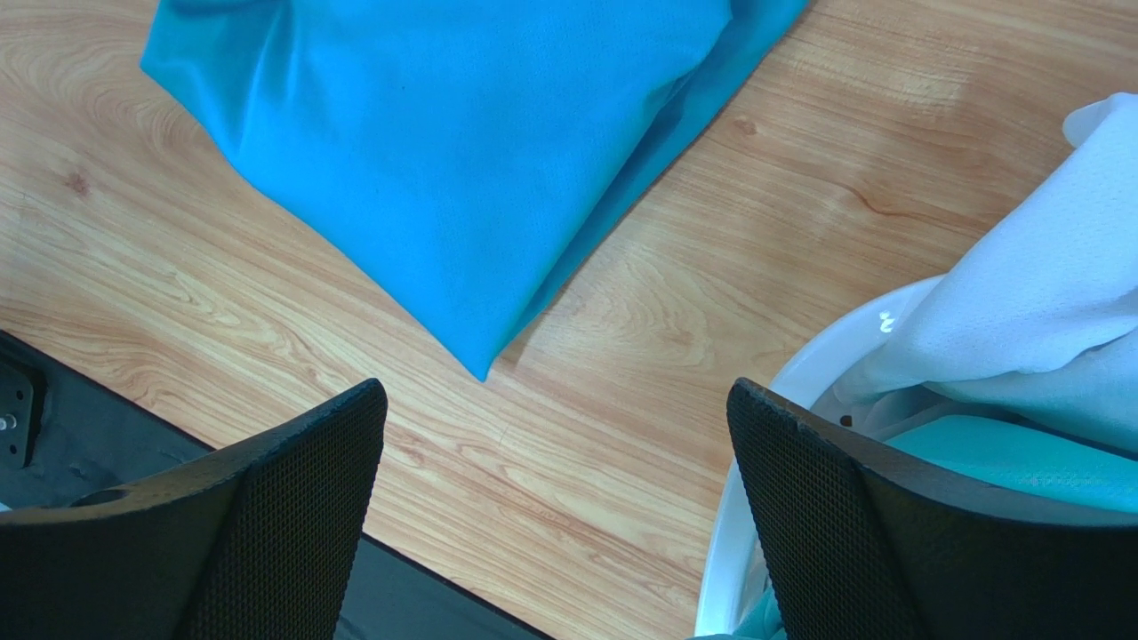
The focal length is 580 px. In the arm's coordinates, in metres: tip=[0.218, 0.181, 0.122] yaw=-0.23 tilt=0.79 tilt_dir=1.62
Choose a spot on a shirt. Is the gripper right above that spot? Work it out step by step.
Shirt: at (454, 134)
Where the gripper would land: (629, 324)
Gap right in the image ~ -0.079 m
Gap up in the image ~ 0.085 m
Image right, in the arm's axes = (cos(yaw), sin(yaw)) = (cos(-0.23), sin(-0.23)) = (0.974, -0.228)
Image up, in the arm's axes = (-sin(yaw), cos(yaw)) = (0.228, 0.974)
Move = gap right * image right + gap up * image up = -0.079 * (0.974, -0.228) + 0.085 * (0.228, 0.974) = (-0.058, 0.101) m
Target = tip + move = (0.218, 0.181) + (-0.058, 0.101) = (0.160, 0.282) m
Distance to move = sqrt((-0.058)**2 + 0.101**2) = 0.116 m
Lined up (within 0.02 m)? 0.116 >= 0.02, so no
